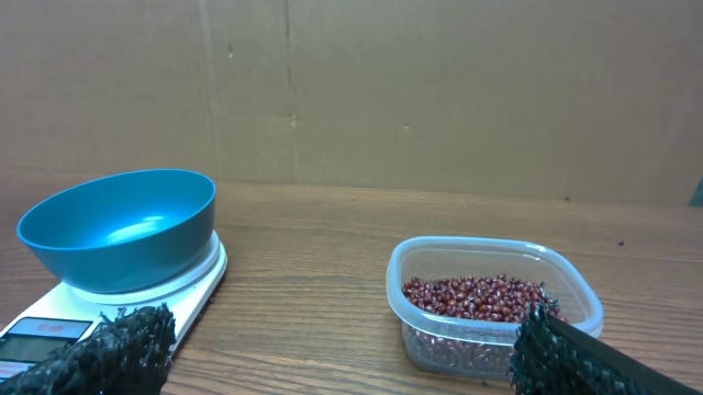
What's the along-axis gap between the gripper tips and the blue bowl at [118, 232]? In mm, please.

around 276 millimeters

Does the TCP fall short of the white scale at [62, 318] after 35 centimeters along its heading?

no

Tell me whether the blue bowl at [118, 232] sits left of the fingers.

yes

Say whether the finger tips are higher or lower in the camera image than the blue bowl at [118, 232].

lower

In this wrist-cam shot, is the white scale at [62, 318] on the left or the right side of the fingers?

left

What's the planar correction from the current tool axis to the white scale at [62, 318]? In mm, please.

left by 258 millimeters; down by 161 millimeters

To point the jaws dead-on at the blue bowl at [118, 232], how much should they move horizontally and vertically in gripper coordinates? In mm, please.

left by 264 millimeters; down by 134 millimeters

